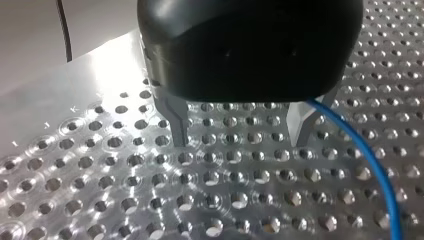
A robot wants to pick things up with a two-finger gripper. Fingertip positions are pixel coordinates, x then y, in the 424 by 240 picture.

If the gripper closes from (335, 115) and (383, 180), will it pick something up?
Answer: Yes

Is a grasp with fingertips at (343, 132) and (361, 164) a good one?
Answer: Yes

